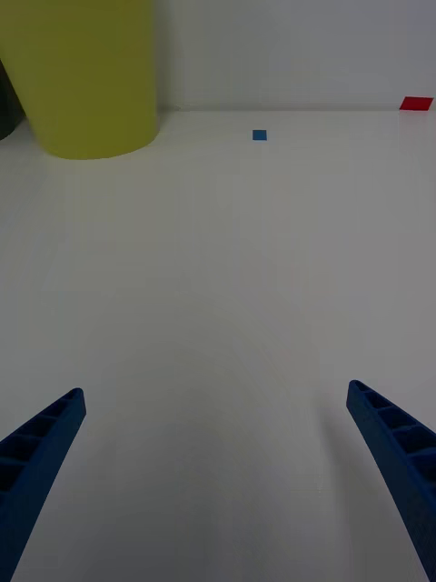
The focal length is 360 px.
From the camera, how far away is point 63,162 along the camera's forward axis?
42.8cm

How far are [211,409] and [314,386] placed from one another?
60mm

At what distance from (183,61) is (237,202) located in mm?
299

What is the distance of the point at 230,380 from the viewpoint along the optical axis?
20.6cm

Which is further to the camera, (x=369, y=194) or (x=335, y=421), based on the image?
(x=369, y=194)

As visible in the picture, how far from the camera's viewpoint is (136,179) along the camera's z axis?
391 mm

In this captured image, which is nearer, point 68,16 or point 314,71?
point 68,16

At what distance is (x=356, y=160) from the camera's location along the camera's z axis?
1.386ft

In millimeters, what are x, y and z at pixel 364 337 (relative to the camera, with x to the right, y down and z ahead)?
(96, 28, 228)

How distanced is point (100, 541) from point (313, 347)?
150mm

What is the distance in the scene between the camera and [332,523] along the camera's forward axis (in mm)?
153

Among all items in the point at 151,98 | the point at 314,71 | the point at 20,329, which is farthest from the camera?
the point at 314,71

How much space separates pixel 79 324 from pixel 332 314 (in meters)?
0.171

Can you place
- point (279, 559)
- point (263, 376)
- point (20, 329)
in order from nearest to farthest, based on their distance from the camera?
1. point (279, 559)
2. point (263, 376)
3. point (20, 329)

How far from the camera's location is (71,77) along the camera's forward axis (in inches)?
14.38

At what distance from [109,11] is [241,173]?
19.8 cm

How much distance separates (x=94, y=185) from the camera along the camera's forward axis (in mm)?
383

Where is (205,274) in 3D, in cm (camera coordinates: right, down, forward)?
(-0.7, -1.5, 27.4)

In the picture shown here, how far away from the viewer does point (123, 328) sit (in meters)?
0.235

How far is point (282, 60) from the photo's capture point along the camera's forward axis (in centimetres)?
50.7

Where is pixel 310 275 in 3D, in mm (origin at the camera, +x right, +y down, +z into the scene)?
(73, -13, 271)

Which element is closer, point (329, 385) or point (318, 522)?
point (318, 522)

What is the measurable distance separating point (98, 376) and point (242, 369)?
8.4 cm
